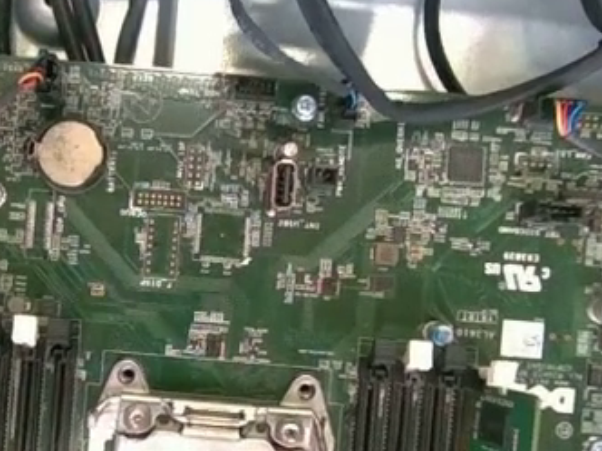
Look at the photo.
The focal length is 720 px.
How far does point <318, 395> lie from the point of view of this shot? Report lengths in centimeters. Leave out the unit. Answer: 22.2
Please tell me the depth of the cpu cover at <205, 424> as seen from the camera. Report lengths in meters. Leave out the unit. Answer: 0.211
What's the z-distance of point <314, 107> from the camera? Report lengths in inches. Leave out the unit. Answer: 9.1
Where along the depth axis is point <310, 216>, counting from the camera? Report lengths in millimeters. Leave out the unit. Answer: 229
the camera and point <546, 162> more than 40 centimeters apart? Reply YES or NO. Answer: NO
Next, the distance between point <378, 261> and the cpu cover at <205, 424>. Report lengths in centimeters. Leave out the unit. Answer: 7.3
